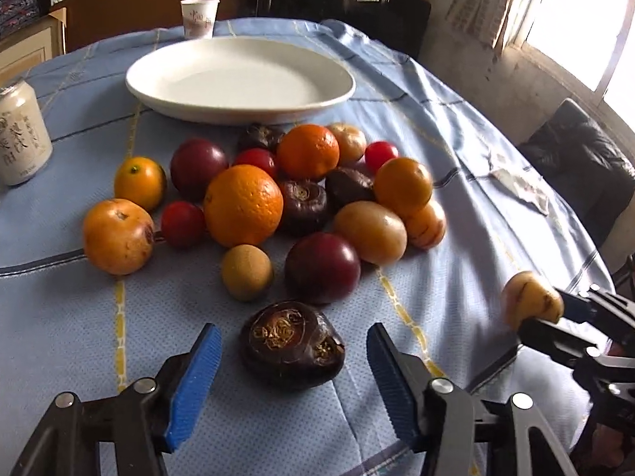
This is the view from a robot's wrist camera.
**Can I get the width of the dark purple wrinkled fruit seen at (292, 344)? Report lengths in cm. A rough figure will do.**
A grasp on the dark purple wrinkled fruit seen at (292, 344) requires a jaw opening of about 4 centimetres.

**Report the point-to-point distance between the dark purple wrinkled fruit seen at (292, 344) and the white oval plate seen at (166, 83). Report lengths in cm. A rough figure will do.**
The Euclidean distance from the dark purple wrinkled fruit seen at (292, 344) to the white oval plate seen at (166, 83) measures 32 centimetres.

**which is deeper the dark purple wrinkled fruit seen at (292, 344) or the paper cup seen at (200, 17)**
Of the dark purple wrinkled fruit seen at (292, 344) and the paper cup seen at (200, 17), the more remote from the camera is the paper cup.

